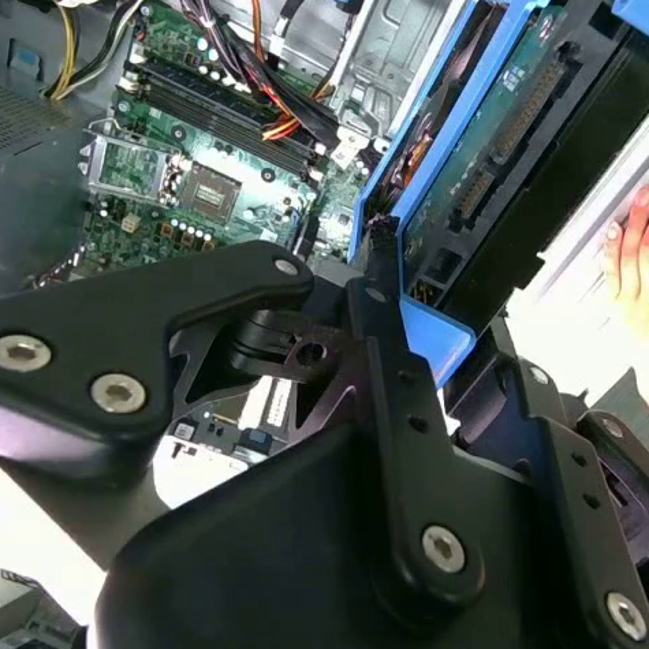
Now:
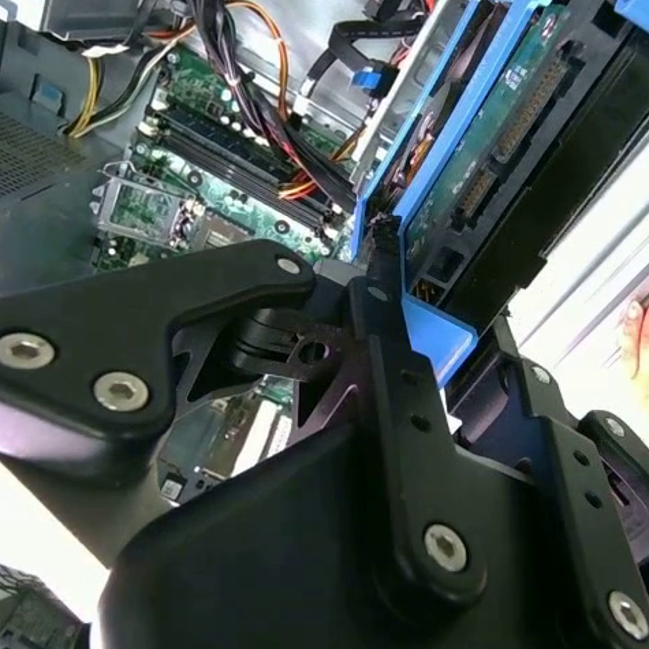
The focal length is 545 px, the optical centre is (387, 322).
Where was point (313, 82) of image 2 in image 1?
[286, 21]
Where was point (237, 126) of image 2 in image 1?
[215, 75]
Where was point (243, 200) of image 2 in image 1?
[228, 150]
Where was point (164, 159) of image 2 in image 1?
[147, 115]
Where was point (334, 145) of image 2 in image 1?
[311, 88]
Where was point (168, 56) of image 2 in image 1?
[141, 9]
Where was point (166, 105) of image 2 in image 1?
[144, 59]
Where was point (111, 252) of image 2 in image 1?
[103, 213]
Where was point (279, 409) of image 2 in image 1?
hidden
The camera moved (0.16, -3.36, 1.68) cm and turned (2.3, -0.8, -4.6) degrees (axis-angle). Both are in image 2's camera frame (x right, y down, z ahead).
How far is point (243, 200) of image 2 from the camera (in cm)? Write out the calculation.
Same point in image 1: (228, 150)
Lens distortion: small
Without the rotation = (228, 150) rotated by (-2.3, 0.8, 4.6) degrees = (251, 163)
Disparity in y = 163 − 200 = -37 px
Pixels from centre = 163 − 322 = -159 px
Depth = (focal length × move down − pixels from centre × move ahead) / disparity = (545 × (-3.36) − (-159) × 1.68) / (-37) = (-1831.2 − (-267.12)) / (-37) = -1564.08 / (-37) = 42.3 cm
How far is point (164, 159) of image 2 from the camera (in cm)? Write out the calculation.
Same point in image 1: (147, 115)
Lens distortion: small
Without the rotation = (147, 115) rotated by (-2.3, 0.8, 4.6) degrees = (176, 123)
Disparity in y = 123 − 159 = -36 px
Pixels from centre = 123 − 322 = -199 px
Depth = (focal length × move down − pixels from centre × move ahead) / disparity = (545 × (-3.36) − (-199) × 1.68) / (-36) = (-1831.2 − (-334.32)) / (-36) = -1496.88 / (-36) = 41.6 cm
